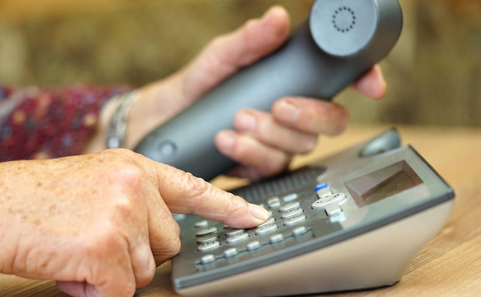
The estimated depth of the beaded bracelet from the camera is 32.3 inches.
Relative to the camera, the point at [461, 193] sits at a depth of 25.9 inches.
Checking the point at [411, 27] against the point at [20, 170], the one with less depth is the point at [20, 170].
The distance from the camera to the point at [453, 40] is 40.5 inches.
The direct distance between the beaded bracelet @ [120, 120] and the point at [453, 40] works out to 18.1 inches.
